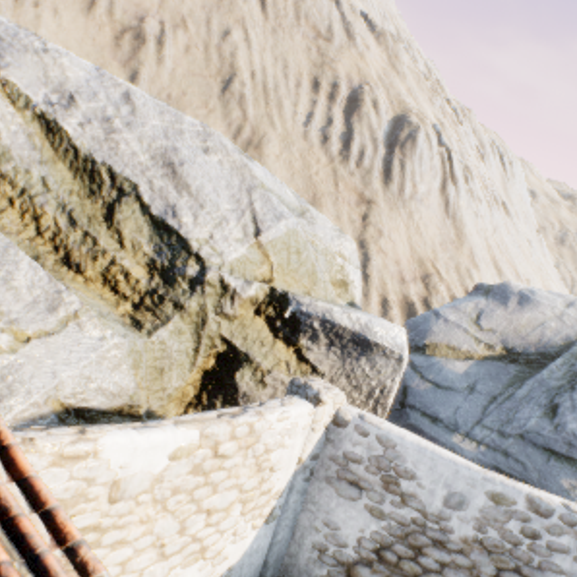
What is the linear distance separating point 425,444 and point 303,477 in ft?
6.32

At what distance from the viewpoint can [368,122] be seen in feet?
124

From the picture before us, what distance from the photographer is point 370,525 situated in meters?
9.06

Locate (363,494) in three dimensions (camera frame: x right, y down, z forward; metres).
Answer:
(1.16, 3.16, 9.10)

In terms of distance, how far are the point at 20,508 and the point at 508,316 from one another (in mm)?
13148

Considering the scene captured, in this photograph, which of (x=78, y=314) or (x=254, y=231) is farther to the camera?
(x=254, y=231)

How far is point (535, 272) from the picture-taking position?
4576cm

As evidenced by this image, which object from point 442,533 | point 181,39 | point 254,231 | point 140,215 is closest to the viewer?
point 442,533

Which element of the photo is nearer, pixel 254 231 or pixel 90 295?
pixel 90 295

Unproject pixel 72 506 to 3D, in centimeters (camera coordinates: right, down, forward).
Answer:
(-200, 208, 596)

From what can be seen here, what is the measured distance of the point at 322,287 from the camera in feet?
45.4

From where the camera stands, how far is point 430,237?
3427cm

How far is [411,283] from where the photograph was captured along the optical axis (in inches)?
1196

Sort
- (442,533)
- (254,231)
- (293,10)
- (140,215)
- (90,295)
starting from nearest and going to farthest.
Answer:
(442,533) → (90,295) → (140,215) → (254,231) → (293,10)

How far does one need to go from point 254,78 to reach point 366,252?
13.1 metres

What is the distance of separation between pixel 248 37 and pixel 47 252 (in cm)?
3289

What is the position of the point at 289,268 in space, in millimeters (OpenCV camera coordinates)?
(87, -352, 12491)

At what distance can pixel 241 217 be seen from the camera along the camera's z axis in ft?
38.5

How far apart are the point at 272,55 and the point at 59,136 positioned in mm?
31049

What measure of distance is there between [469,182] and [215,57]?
57.6 ft

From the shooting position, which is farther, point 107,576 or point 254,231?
point 254,231

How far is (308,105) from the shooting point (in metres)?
37.8

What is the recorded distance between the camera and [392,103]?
4172 centimetres
